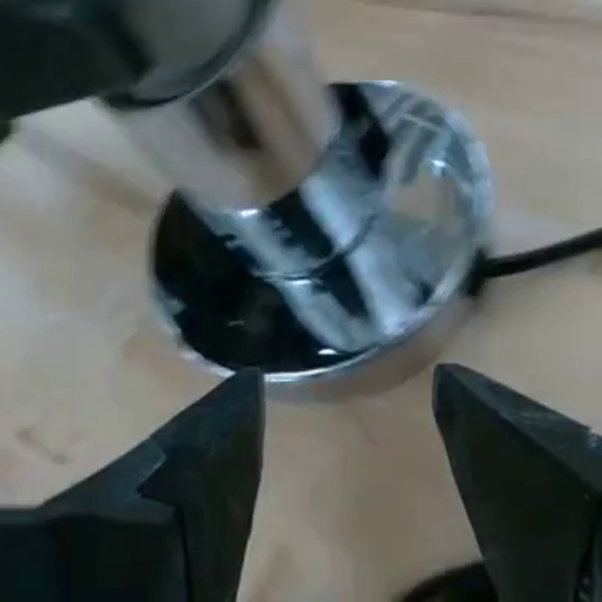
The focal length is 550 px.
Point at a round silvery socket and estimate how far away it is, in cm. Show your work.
Pixel: (372, 303)
Opposite edges: (190, 355), (485, 156)
Size in the image = sqrt((485 - 190)**2 + (355 - 156)**2) = 356 px
True size ~ 9.2 cm
Distance from the camera = focal length * true size / size in the image = 550 * 9.2 / 356 = 14.2 cm
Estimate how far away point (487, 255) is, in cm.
14.2
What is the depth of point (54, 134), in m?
0.252
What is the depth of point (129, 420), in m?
0.164
